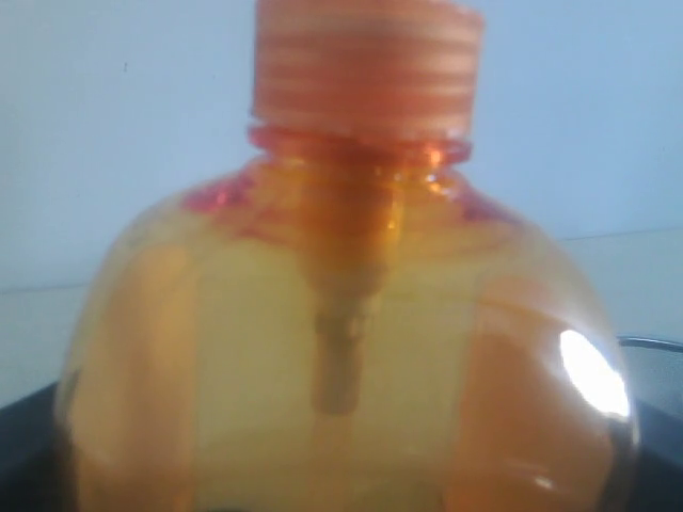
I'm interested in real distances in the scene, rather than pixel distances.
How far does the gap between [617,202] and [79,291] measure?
524 millimetres

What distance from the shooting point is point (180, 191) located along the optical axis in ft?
1.427

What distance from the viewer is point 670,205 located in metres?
0.573

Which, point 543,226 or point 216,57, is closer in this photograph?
point 216,57

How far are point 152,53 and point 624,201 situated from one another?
0.476 metres

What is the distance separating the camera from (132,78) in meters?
0.389

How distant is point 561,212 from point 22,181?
0.486m

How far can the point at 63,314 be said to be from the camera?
1.350 ft

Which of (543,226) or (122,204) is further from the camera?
(543,226)

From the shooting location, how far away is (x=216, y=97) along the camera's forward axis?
16.11 inches

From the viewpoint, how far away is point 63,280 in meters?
0.440

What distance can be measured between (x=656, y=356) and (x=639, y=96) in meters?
0.304

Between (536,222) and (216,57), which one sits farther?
(536,222)

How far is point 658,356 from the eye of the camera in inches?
11.59

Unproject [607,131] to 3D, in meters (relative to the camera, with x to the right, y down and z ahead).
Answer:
(0.258, -0.097, 0.509)

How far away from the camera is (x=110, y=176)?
0.414 metres

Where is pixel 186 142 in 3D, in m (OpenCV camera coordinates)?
(-0.121, -0.071, 0.417)

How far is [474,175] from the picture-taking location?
495mm

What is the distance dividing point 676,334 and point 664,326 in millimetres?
10

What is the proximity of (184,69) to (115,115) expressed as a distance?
6.2cm

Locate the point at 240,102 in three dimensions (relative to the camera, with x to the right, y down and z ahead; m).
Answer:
(-0.078, -0.102, 0.416)
